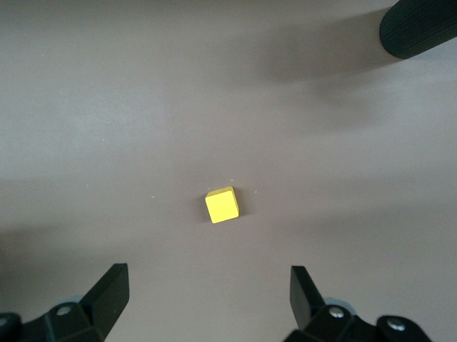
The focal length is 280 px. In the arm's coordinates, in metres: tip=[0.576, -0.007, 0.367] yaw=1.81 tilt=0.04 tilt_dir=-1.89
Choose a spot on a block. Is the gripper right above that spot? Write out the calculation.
Block: pixel (222, 204)
Going straight down, the gripper lands at: (229, 187)
Error right in the image ≈ -0.012 m
Error up in the image ≈ -0.027 m
Image right, in the arm's axes = (cos(yaw), sin(yaw)) = (cos(1.81), sin(1.81)) = (-0.237, 0.972)
Image up, in the arm's axes = (-sin(yaw), cos(yaw)) = (-0.972, -0.237)
Move = error right × image right + error up × image up = -0.012 × (-0.237, 0.972) + (-0.027) × (-0.972, -0.237) = (0.029, -0.005) m
Target = tip + move = (0.576, -0.007) + (0.029, -0.005) = (0.605, -0.012) m
Length of the move = √(0.029² + (-0.005)²) = 0.029 m
Lined up (within 0.02 m)? 0.029 ≥ 0.02, so no
